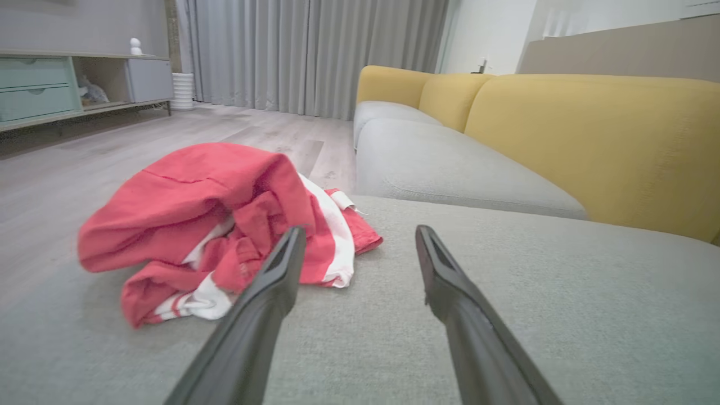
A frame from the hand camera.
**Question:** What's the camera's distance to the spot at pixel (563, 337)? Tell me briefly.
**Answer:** Around 225mm.

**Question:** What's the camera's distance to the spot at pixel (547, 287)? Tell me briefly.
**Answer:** Around 278mm.

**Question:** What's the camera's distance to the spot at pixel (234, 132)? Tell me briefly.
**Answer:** Around 2275mm.

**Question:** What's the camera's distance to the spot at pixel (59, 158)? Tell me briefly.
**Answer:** Around 1363mm.

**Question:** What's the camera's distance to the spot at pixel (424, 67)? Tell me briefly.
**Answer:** Around 3395mm.

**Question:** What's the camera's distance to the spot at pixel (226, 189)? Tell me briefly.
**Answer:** Around 204mm.

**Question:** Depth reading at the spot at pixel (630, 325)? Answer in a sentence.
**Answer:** It's about 243mm away.

